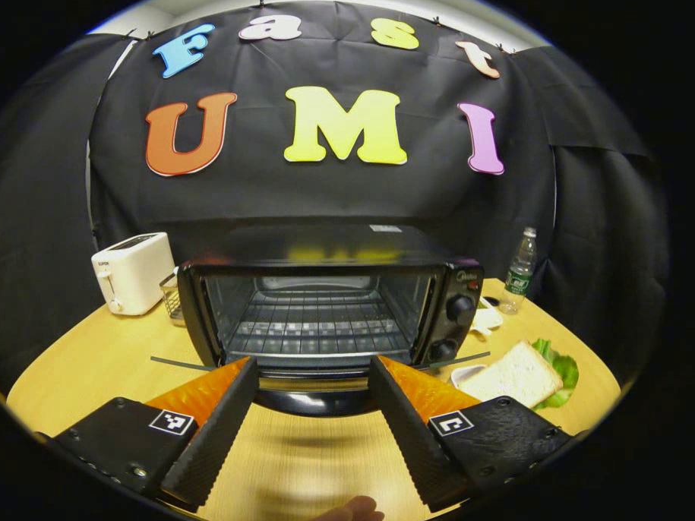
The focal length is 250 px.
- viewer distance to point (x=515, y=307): 416 mm
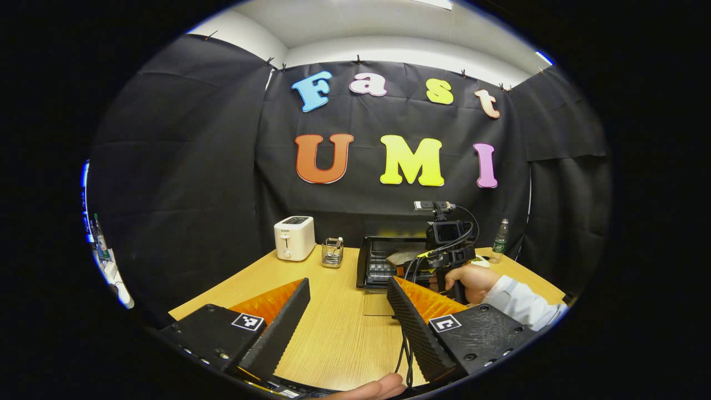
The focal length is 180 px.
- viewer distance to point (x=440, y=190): 812 mm
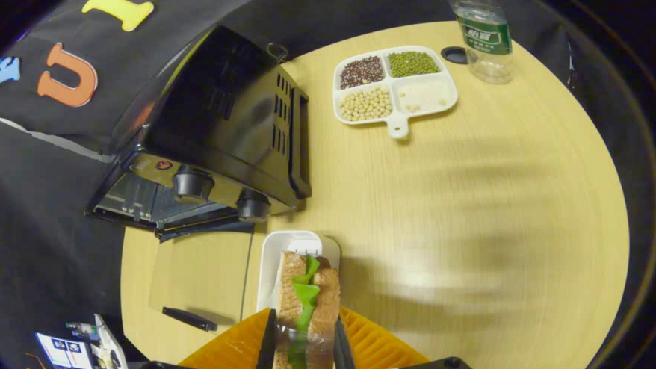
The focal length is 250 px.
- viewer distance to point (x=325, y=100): 343 mm
